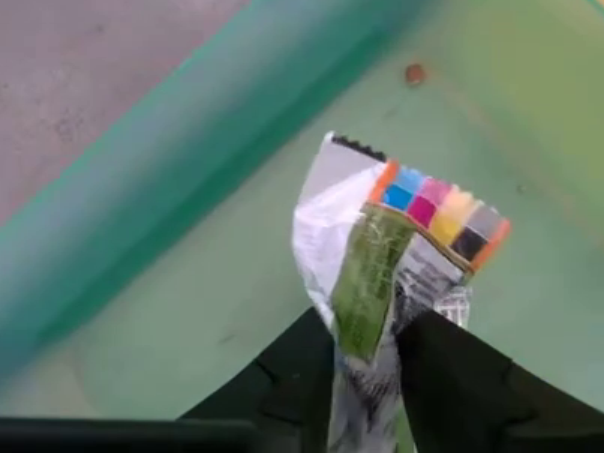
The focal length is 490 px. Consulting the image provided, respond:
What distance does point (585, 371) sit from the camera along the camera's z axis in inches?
6.09

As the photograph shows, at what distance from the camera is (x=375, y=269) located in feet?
0.277

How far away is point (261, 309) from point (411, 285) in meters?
0.089

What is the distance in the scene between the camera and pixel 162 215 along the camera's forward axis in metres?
0.149

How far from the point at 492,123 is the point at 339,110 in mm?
54

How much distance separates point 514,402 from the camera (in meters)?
0.061

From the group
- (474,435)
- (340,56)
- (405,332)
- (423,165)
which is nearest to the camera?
(474,435)

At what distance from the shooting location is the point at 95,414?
0.161m

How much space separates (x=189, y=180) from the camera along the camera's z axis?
0.144 metres

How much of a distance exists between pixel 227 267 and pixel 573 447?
0.136m

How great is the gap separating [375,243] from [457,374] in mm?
26

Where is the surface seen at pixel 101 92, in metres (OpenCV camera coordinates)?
(-0.391, -0.261, 0.949)

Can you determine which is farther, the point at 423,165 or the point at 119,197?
the point at 423,165

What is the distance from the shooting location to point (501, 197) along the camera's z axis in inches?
6.57

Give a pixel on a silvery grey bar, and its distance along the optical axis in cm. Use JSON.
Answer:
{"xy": [397, 248], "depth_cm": 8.4}

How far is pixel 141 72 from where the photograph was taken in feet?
3.060

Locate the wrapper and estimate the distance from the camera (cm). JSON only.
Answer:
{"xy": [363, 356], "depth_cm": 8.6}

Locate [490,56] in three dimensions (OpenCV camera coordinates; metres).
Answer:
(0.064, -0.057, 0.164)

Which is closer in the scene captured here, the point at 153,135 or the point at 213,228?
the point at 153,135
